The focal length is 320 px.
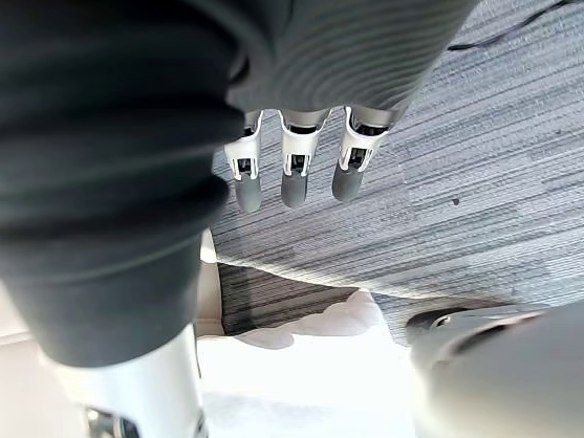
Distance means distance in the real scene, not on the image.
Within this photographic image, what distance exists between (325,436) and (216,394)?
0.141m

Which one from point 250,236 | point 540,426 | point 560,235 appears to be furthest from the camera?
point 250,236

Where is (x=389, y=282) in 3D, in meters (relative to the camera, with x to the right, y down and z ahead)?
(0.171, 0.112, 0.570)

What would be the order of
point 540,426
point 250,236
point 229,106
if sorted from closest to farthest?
1. point 229,106
2. point 540,426
3. point 250,236

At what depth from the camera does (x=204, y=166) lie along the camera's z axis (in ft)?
0.204

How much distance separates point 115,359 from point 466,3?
0.333 feet

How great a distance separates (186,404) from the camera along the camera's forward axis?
0.073 m

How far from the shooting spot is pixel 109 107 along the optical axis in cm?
4.4

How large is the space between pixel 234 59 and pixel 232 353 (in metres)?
0.379

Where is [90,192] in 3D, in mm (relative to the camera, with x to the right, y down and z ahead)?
(-31, -4, 47)

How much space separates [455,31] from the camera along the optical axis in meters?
0.080

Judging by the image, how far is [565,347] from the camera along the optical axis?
0.172 m

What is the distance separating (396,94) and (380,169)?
21.11 inches

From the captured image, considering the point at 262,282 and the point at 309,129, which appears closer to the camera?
the point at 309,129

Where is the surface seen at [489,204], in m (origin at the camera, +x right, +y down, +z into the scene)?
(0.324, -0.023, 0.550)

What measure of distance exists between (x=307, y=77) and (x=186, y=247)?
0.051 meters

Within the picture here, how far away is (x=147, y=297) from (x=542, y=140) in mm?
654

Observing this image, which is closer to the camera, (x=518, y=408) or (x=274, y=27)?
(x=274, y=27)

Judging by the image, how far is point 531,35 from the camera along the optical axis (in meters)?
0.555

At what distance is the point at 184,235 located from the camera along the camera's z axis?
60mm

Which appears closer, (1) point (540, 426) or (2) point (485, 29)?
(1) point (540, 426)

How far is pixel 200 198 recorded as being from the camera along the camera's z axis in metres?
0.061

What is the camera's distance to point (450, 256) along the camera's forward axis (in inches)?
21.67
